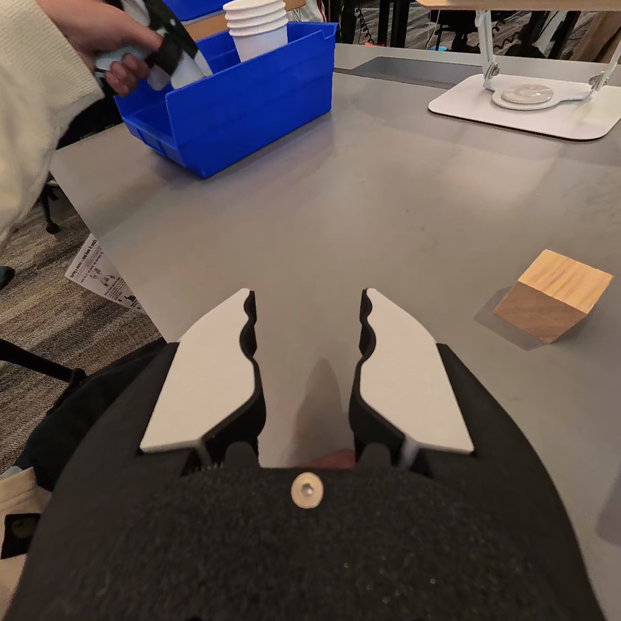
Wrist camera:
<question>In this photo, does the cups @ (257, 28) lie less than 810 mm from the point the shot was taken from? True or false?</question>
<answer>True.</answer>
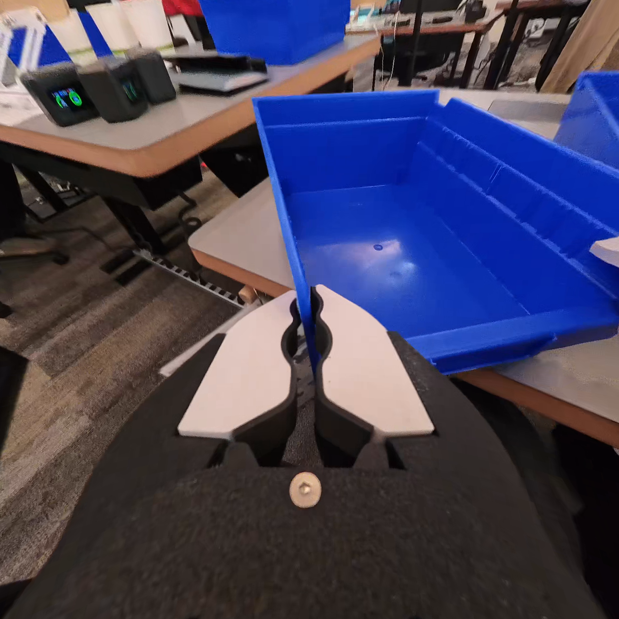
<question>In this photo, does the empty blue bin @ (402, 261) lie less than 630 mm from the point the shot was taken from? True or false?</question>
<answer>True.</answer>
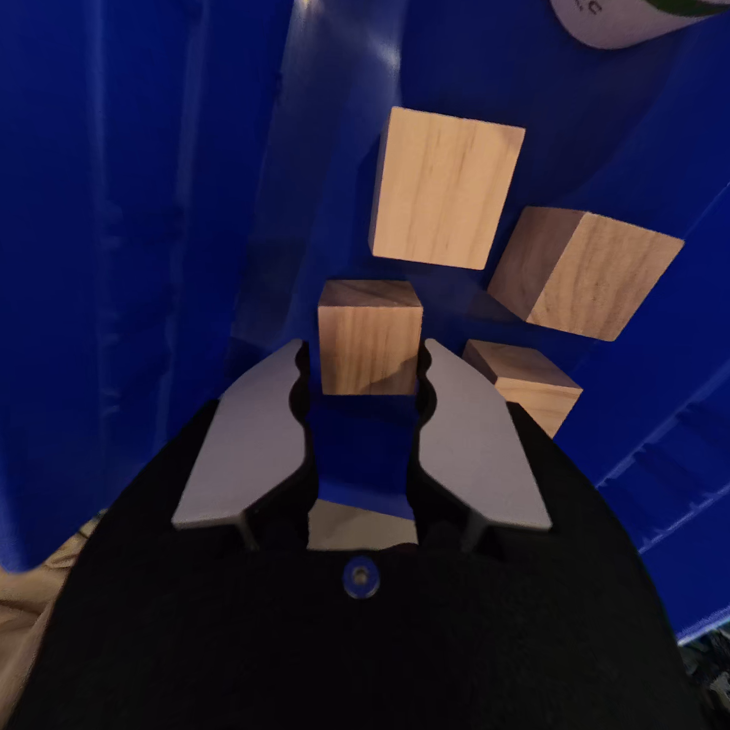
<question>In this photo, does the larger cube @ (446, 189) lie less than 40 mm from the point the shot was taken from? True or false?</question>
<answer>False.</answer>
